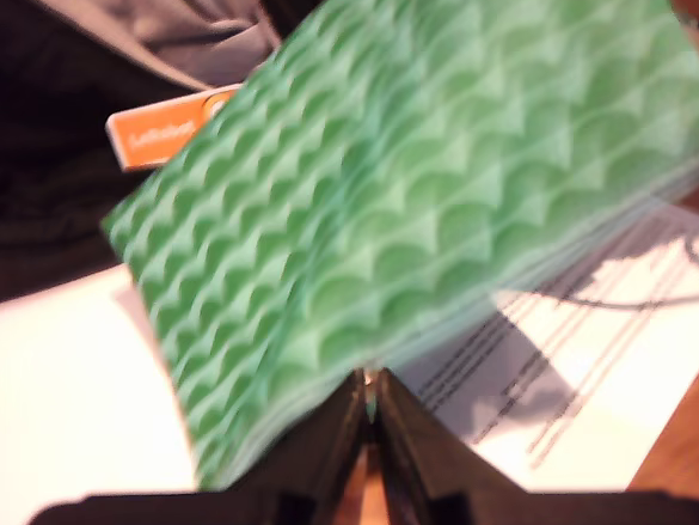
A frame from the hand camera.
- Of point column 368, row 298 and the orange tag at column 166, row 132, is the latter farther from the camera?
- Yes
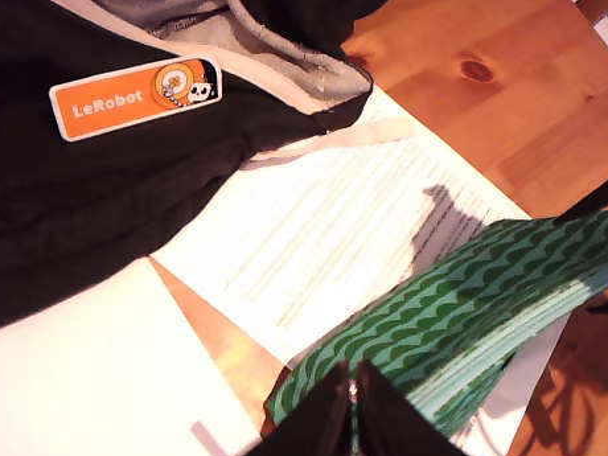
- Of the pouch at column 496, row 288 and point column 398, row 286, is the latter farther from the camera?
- Yes
